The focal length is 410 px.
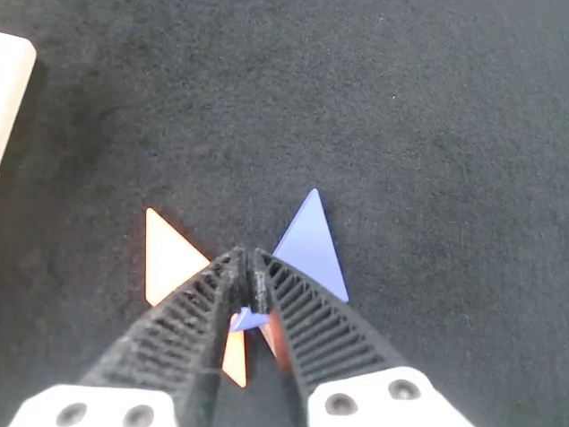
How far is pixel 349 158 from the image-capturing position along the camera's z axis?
0.194 meters

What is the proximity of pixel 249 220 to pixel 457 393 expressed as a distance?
114 millimetres

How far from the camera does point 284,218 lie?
0.179 m

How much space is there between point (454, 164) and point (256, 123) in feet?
0.332

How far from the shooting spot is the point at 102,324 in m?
0.152

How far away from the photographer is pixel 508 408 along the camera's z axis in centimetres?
17.7

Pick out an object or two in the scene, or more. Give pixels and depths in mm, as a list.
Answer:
- violet triangle (311, 244): 163 mm
- orange triangle (168, 258): 159 mm

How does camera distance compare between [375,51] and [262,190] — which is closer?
[262,190]

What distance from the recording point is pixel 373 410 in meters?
0.073

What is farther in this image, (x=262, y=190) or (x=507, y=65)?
(x=507, y=65)

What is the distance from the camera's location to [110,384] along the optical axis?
0.260 ft

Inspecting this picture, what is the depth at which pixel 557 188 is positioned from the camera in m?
0.215

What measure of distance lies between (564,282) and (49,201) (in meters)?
0.236

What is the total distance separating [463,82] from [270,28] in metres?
0.108

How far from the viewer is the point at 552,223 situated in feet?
0.684

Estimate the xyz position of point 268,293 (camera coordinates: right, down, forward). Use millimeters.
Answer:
(-5, 23, 116)

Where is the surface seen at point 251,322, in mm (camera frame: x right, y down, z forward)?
(-13, 41, 155)

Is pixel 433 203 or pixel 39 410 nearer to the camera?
pixel 39 410
